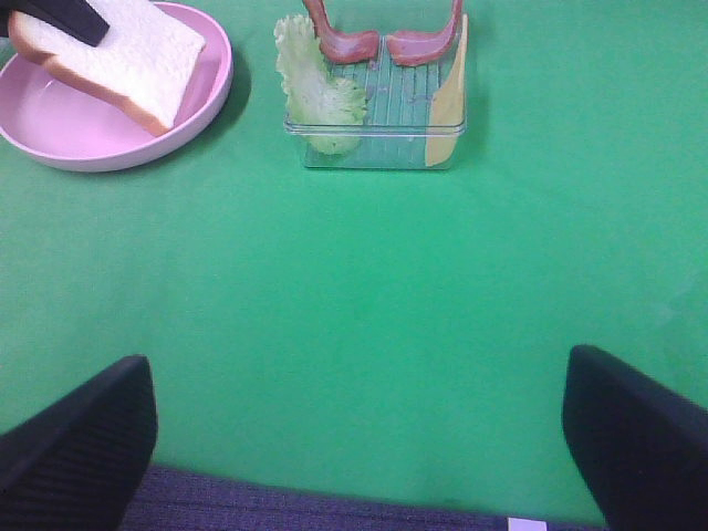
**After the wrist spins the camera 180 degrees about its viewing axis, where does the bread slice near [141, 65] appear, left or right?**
right

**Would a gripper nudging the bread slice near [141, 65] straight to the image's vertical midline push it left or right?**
right

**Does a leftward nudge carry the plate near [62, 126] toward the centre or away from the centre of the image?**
away from the centre

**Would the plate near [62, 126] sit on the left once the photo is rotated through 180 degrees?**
no

